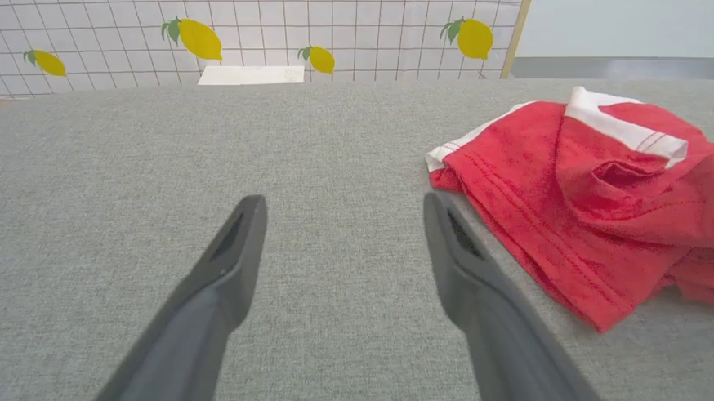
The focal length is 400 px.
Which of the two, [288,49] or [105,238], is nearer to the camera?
[105,238]

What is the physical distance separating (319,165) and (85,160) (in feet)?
0.572

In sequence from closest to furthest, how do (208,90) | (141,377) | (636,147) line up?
(141,377) < (636,147) < (208,90)

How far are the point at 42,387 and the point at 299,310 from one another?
0.386ft

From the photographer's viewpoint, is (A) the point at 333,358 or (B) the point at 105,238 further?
(B) the point at 105,238

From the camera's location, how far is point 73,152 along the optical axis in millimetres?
283

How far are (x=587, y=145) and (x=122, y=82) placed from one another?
3.120ft

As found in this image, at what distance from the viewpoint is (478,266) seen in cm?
8.1

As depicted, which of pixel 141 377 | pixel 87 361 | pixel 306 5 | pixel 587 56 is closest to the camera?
pixel 141 377

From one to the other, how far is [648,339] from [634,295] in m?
0.029

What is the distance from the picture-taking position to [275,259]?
21.6cm

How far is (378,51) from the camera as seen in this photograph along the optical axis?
2.851 ft

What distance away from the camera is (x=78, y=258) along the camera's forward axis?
214mm

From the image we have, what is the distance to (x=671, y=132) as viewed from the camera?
249 mm

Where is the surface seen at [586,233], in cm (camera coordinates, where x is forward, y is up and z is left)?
(20.2, -1.6, -11.2)

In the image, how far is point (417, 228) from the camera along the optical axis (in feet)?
0.780

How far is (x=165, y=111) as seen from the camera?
33.3cm

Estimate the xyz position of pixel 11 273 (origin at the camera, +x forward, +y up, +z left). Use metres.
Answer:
(0.206, -0.041, 0.192)

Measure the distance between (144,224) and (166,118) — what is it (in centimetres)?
12.9

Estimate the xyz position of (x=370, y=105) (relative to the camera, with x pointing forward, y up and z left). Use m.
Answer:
(0.350, 0.085, -0.012)

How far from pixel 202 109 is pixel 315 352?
0.243 meters

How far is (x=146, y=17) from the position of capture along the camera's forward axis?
2.516ft

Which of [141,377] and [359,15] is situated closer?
[141,377]
